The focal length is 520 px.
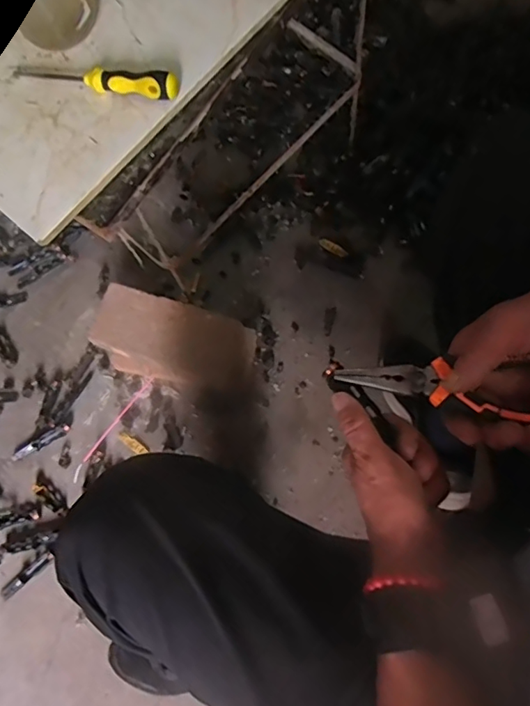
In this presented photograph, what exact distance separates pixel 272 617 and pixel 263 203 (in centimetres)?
70.5

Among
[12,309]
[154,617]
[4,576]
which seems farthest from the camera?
[12,309]

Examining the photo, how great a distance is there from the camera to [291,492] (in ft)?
2.493

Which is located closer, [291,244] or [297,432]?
[297,432]

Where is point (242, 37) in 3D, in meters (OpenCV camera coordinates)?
(-0.020, -0.279, 0.463)

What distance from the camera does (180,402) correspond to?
810mm

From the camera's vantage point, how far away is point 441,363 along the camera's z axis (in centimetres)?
35.8

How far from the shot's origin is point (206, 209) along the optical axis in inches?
35.36

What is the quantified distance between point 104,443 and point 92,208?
46.9cm

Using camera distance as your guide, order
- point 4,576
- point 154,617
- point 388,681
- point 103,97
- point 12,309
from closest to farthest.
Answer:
point 388,681 → point 154,617 → point 103,97 → point 4,576 → point 12,309

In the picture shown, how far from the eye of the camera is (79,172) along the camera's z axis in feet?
1.427

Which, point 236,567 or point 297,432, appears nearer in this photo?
point 236,567

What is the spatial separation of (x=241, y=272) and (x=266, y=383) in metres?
0.195

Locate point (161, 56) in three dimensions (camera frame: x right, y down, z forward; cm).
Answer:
(-9.0, -25.9, 45.5)

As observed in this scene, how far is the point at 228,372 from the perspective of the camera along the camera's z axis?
75.0cm

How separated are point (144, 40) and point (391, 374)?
1.198 ft

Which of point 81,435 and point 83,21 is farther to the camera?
point 81,435

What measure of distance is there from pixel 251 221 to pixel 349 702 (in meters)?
0.732

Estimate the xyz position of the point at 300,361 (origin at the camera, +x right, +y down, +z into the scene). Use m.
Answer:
(0.056, 0.013, 0.817)

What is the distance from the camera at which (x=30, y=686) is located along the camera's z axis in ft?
2.316

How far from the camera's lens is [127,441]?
0.803m

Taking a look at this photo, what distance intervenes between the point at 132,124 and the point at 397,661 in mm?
439

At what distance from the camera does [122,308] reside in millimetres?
770
